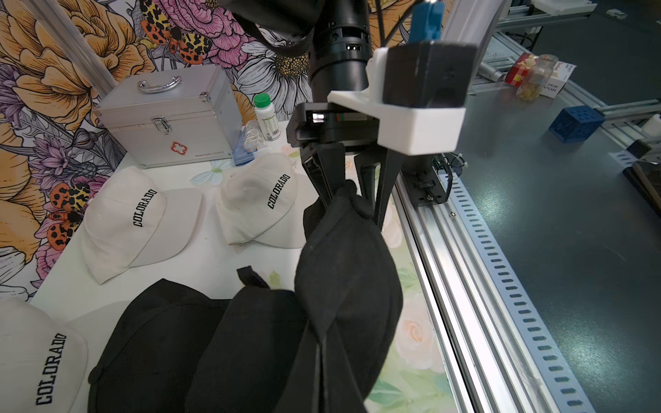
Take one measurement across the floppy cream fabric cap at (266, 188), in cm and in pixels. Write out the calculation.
Real size ≈ 17.2 cm
Opposite edges: (263, 243), (269, 154)
Size in the image = √((269 − 263)² + (243 − 154)²) = 89 px
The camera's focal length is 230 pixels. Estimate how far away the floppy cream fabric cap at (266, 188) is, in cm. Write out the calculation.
Depth = focal length × real size / size in the image = 230 × 17.2 / 89 = 44.4 cm
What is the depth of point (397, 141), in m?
0.121
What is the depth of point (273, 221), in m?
0.462
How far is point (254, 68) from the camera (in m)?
0.644
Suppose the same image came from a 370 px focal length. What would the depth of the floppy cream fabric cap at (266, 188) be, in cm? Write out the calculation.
Depth = focal length × real size / size in the image = 370 × 17.2 / 89 = 71.5 cm
